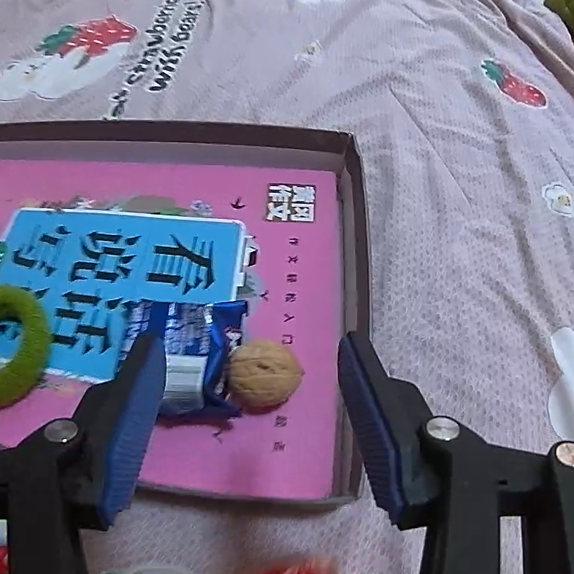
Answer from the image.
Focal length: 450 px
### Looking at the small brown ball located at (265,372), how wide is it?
Around 3.4 cm

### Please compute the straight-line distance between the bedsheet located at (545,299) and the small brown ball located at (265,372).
Around 18.5 cm

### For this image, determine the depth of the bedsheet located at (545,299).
Around 23.8 cm

